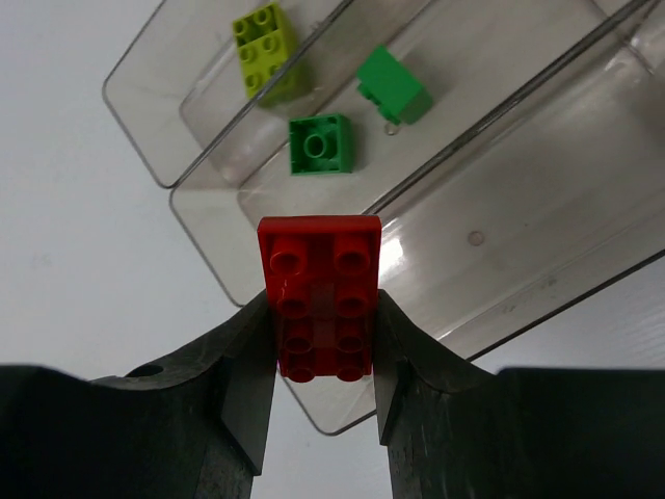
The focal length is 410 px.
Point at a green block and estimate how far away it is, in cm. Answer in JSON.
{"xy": [402, 99], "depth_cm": 19.6}
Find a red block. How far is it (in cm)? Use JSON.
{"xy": [319, 259], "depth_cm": 11.1}
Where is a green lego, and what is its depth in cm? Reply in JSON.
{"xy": [266, 42], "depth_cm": 23.3}
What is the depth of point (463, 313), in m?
0.231
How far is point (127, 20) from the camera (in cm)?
29.6
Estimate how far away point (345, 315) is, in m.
0.117
